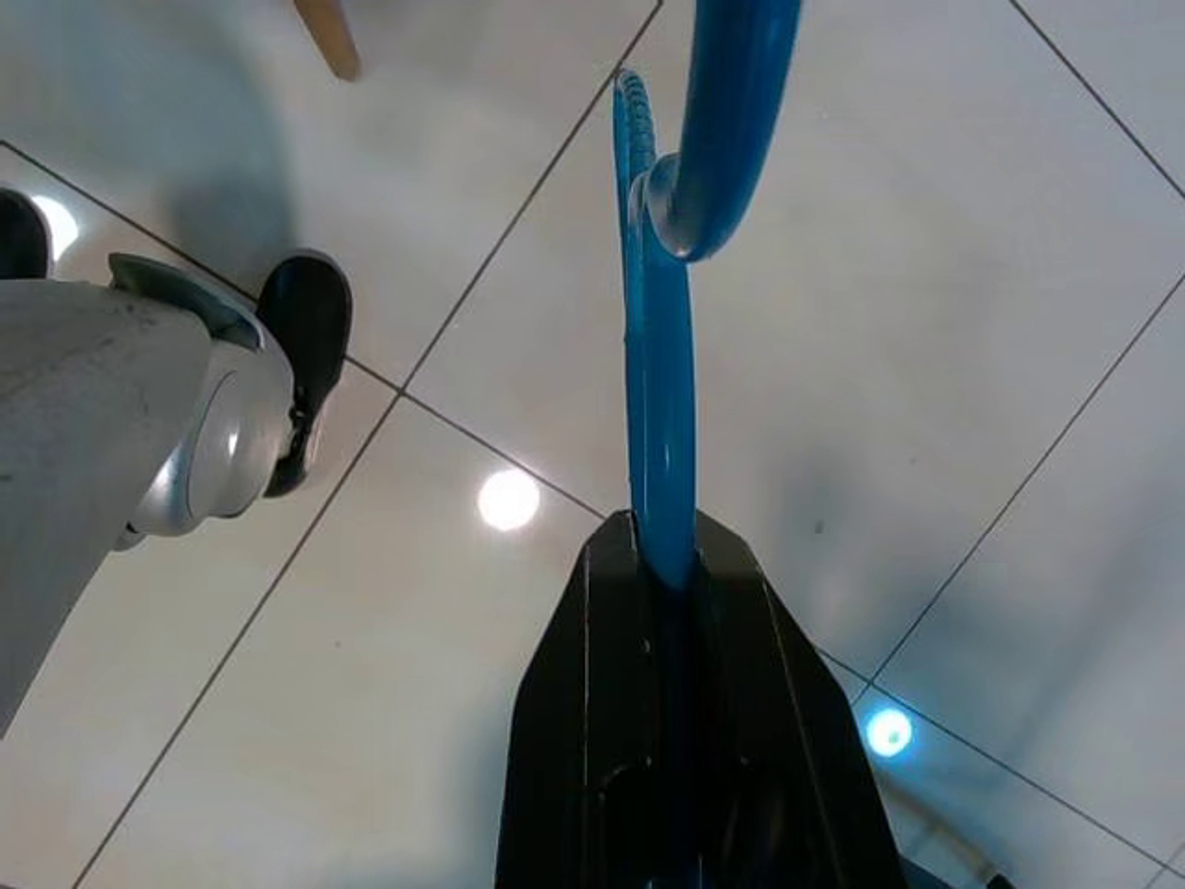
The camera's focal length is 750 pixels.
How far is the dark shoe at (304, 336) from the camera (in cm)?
60.5
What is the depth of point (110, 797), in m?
0.646
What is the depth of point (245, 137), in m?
0.559
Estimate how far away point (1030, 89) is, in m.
0.656
